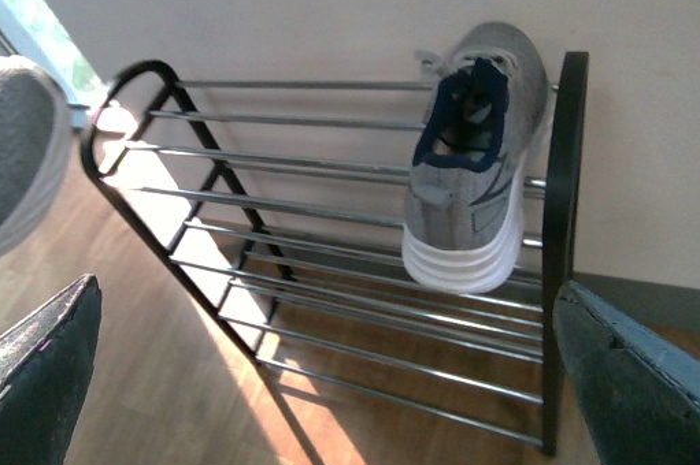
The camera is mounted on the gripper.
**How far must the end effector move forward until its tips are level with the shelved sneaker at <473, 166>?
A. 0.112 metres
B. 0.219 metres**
B

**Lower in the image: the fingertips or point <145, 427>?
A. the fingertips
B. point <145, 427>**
B

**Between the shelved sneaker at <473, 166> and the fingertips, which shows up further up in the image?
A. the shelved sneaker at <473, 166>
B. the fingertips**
A

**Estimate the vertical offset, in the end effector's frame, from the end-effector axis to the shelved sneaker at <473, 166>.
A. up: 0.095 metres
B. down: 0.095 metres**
B

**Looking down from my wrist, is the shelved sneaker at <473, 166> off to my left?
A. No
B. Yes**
A

